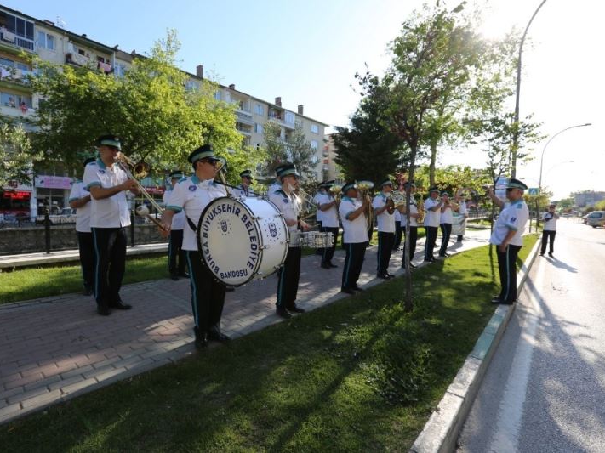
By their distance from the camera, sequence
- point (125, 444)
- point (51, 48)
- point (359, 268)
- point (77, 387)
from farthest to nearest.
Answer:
point (51, 48)
point (359, 268)
point (77, 387)
point (125, 444)

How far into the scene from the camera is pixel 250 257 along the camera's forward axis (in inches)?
129

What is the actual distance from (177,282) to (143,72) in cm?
1361

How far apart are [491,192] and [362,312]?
12.1 feet

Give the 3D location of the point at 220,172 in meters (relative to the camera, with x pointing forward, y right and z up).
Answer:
(4.34, -0.97, 0.64)

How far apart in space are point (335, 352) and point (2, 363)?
3185 millimetres

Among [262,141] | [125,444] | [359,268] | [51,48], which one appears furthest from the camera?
[262,141]

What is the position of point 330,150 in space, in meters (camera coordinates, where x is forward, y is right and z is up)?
(74.52, 5.64, 15.34)

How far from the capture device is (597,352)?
15.6 feet

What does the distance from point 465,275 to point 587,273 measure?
4.84 m

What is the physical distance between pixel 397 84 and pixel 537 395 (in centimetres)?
433

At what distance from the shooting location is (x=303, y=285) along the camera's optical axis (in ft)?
22.7

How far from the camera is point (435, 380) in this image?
11.3 feet

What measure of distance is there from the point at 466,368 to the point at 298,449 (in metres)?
2.10

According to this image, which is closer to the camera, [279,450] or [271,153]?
[279,450]

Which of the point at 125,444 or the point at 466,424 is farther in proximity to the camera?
the point at 466,424

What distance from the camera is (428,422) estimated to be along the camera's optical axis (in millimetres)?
2766

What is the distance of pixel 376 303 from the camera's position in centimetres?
580

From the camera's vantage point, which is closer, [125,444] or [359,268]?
[125,444]

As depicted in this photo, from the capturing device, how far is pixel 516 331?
18.1 feet

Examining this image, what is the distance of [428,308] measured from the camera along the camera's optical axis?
18.5 ft

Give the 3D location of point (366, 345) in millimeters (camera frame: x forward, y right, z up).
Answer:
(4123, 711, -1332)

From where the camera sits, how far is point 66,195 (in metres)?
34.7
